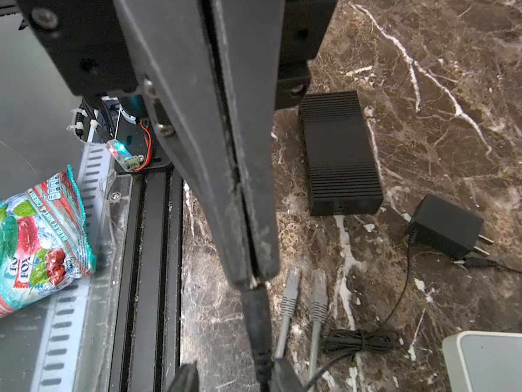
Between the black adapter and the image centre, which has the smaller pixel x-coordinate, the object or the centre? the centre
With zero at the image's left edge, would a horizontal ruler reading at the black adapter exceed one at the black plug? yes
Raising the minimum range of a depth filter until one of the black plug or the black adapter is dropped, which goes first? the black plug
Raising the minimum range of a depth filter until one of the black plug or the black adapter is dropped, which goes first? the black plug
